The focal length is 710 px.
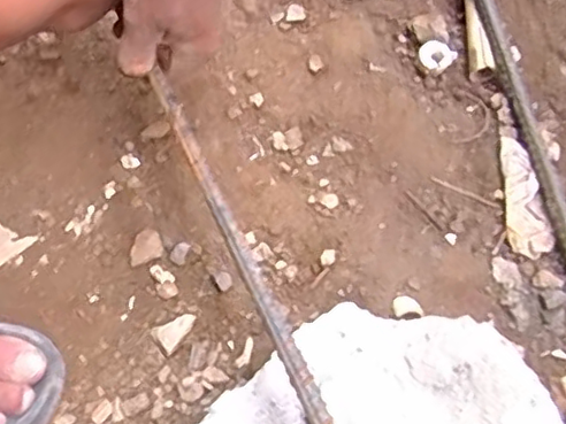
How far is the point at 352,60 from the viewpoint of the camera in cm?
58.9

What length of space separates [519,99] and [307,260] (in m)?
0.212

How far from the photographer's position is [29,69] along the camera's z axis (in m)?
0.633

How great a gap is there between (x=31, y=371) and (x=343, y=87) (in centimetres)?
31.4

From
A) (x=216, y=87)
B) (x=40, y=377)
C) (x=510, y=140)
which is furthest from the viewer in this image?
(x=216, y=87)

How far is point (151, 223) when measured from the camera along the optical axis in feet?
1.777

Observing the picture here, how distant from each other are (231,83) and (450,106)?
0.597 feet

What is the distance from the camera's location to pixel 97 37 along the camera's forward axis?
643mm

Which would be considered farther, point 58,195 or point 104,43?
point 104,43

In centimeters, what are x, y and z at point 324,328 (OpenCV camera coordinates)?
(2.8, 7.8, 47.3)

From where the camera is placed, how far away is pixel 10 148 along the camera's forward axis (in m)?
0.588

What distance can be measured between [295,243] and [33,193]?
0.213 meters

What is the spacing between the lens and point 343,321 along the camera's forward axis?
18.55 inches

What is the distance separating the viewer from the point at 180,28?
0.477 m

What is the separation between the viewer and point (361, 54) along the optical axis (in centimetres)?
59.2

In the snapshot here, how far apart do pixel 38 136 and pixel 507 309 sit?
1.302 feet

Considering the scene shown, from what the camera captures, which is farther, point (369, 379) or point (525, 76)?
point (525, 76)

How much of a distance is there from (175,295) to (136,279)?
33mm

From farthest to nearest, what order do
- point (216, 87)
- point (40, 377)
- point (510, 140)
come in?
point (216, 87) → point (510, 140) → point (40, 377)

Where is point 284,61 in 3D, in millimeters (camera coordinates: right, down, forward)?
(2, -126, 597)

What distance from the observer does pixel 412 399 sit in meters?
0.366

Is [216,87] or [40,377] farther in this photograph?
[216,87]

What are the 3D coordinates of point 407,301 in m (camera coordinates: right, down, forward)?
(0.087, 0.062, 0.489)
